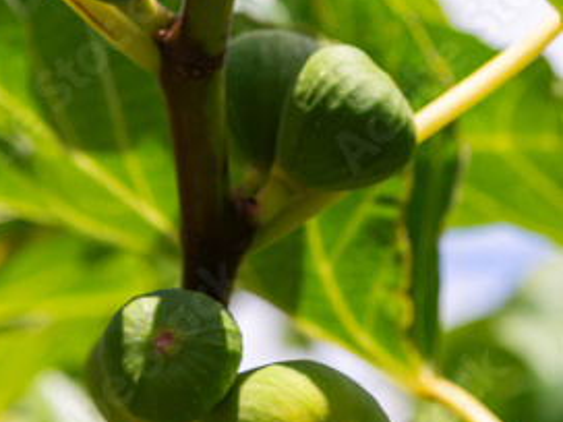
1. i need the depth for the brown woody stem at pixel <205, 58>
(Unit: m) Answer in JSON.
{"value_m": 0.450}
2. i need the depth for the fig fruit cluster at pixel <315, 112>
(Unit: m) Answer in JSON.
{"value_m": 0.464}
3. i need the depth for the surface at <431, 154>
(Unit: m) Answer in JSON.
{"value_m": 0.535}
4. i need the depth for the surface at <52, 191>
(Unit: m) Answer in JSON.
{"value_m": 0.603}
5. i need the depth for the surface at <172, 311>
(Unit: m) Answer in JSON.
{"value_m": 0.428}
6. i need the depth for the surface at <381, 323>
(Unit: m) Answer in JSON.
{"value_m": 0.552}
